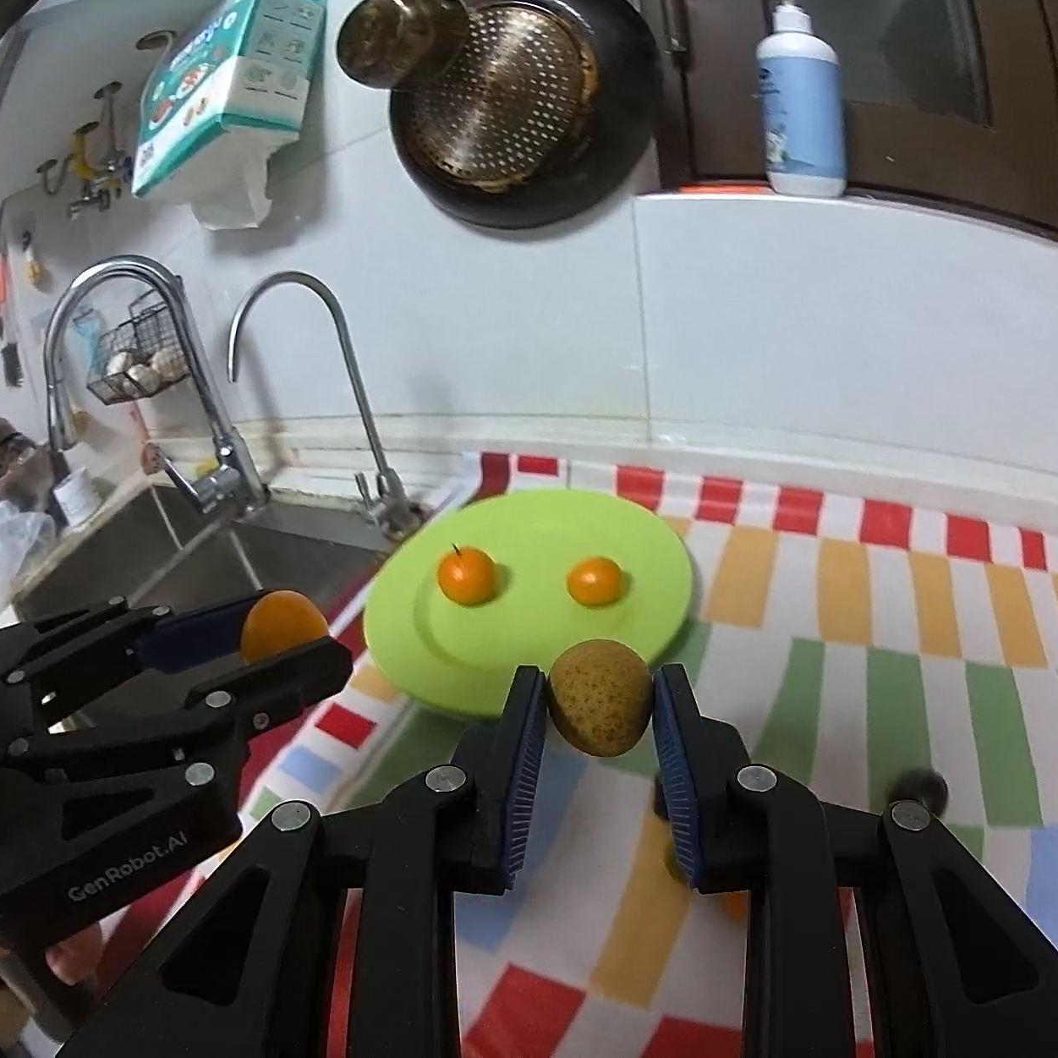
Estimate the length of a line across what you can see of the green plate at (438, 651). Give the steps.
Actual size ≈ 21.8 cm
Edge pixels: (368, 649), (681, 543)
Size in pixels = √((681 − 368)² + (649 − 543)²) = 330 px
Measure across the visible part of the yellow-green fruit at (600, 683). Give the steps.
Actual size ≈ 2.7 cm
Edge pixels: (599, 639), (602, 756)
Size in pixels = √((602 − 599)² + (756 − 639)²) = 117 px
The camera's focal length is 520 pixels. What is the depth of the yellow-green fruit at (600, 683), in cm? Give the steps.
Depth = focal length × actual size / size in pixels = 520 × 2.7 / 117 = 12.0 cm
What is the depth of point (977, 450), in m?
0.336
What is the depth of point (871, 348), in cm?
32.8
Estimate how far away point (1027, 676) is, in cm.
23.9
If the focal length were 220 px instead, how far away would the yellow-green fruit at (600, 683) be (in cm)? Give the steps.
Depth = focal length × actual size / size in pixels = 220 × 2.7 / 117 = 5.1 cm
